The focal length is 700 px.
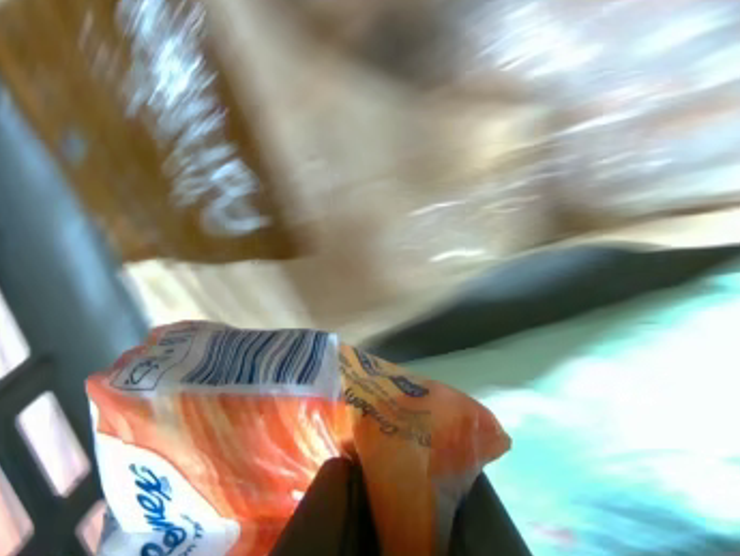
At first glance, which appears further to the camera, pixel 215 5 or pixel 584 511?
pixel 584 511

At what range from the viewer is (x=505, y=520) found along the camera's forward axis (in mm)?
76

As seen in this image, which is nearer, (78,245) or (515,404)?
(515,404)

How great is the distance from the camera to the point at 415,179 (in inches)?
5.43

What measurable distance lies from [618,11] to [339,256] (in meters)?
0.073

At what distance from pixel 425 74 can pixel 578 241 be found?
0.052 m

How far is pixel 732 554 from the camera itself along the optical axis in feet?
0.585

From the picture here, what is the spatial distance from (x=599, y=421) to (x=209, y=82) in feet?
0.379

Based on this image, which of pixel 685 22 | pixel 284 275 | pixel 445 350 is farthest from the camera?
pixel 445 350

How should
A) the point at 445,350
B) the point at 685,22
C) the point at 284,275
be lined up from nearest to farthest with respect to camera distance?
the point at 685,22 < the point at 284,275 < the point at 445,350

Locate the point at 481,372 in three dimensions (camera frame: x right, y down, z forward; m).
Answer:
(0.027, 0.023, 0.167)

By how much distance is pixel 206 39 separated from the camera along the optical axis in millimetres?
130

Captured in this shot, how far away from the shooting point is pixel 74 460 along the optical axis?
0.187m

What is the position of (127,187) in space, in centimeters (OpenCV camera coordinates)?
(-5.5, -2.1, 16.0)

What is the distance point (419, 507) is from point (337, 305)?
0.282 feet

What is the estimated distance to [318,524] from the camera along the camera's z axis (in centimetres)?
7.5

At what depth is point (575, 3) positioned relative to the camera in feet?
0.412

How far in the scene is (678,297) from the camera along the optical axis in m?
0.158

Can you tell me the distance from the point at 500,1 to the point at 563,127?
0.087 feet

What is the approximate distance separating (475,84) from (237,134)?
0.048 meters

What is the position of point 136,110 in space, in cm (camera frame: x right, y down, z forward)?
(-4.8, -3.4, 14.4)

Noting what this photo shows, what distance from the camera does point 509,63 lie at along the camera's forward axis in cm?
12.9

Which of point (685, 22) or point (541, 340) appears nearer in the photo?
point (685, 22)
